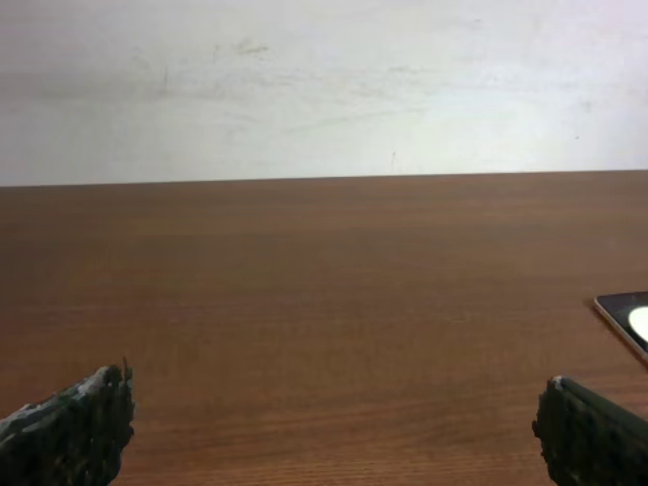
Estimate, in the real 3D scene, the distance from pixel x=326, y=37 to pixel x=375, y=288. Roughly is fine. 32 centimetres
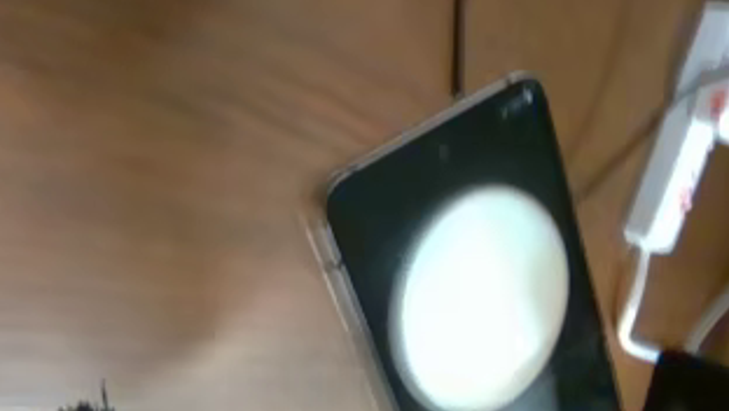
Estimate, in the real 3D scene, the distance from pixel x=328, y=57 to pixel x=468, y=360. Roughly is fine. 21 centimetres
